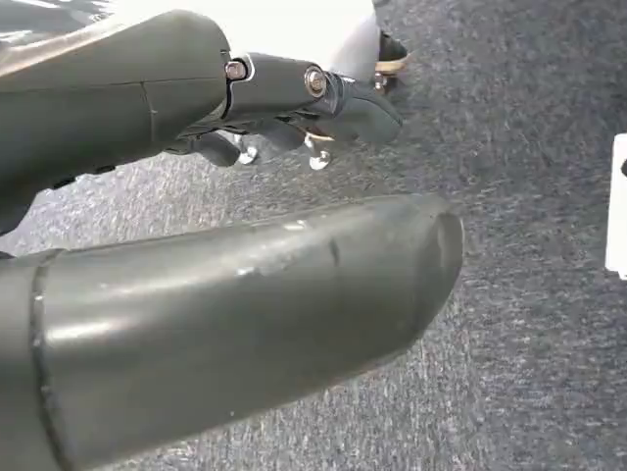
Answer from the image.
For the spot at pixel (x=587, y=63) and the spot at pixel (x=606, y=418), whose distance to the camera is larger?
(A) the spot at pixel (x=587, y=63)
(B) the spot at pixel (x=606, y=418)
A
What's the range from the camera to the spot at pixel (x=260, y=435)?
(A) 727 millimeters
(B) 1426 millimeters
A
Looking at this photo, would you say the spot at pixel (x=415, y=114) is nearer to the camera than the spot at pixel (x=600, y=205)?
(A) Yes
(B) No
B
Camera-to-spot at pixel (x=546, y=418) range?
(A) 1529 millimeters
(B) 945 millimeters
(C) 2474 millimeters
(D) 584 millimeters
D
Check whether the distance from the camera to the spot at pixel (x=491, y=203) is below 600 millimeters.
(A) No
(B) Yes
A
